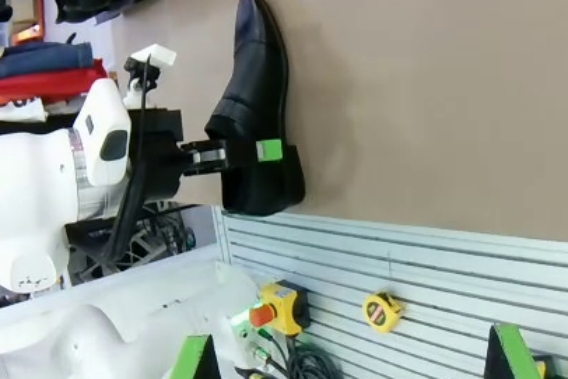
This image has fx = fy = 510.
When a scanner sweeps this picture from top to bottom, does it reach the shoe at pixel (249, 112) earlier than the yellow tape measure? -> yes
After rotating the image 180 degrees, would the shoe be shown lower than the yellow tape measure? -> yes
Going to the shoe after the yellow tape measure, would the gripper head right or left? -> left
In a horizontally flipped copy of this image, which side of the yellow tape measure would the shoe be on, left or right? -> right
